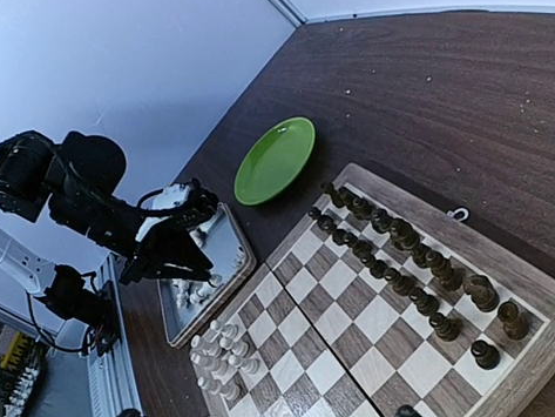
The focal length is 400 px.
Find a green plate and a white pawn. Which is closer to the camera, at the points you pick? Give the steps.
Green plate: pixel (271, 166), depth ~ 57.5 cm
White pawn: pixel (248, 365), depth ~ 36.4 cm
Comparison: 36.4 < 57.5
Closer to the camera: white pawn
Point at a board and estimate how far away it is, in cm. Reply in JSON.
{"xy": [393, 361], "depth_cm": 26.3}
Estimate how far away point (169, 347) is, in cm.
52.7
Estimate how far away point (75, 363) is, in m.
0.740
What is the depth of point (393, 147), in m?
0.418
